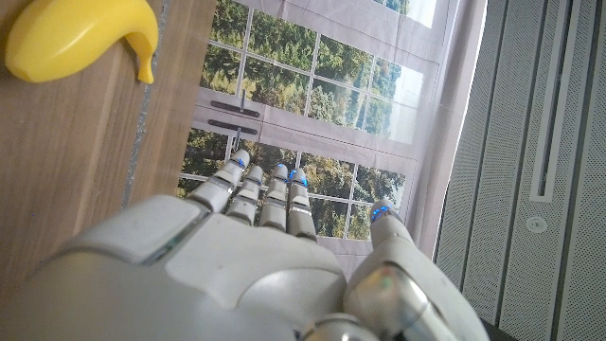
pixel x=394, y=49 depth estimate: 70.6 cm
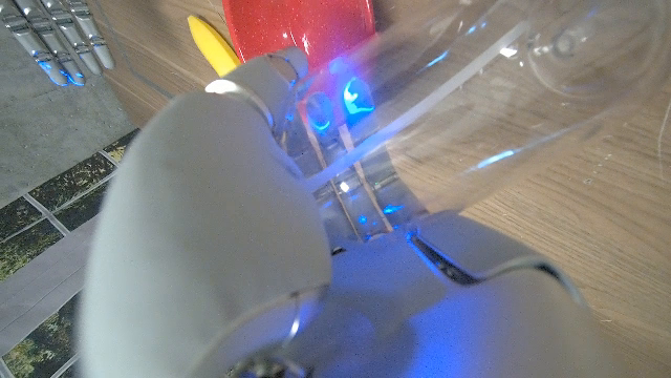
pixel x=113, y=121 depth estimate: 80.4 cm
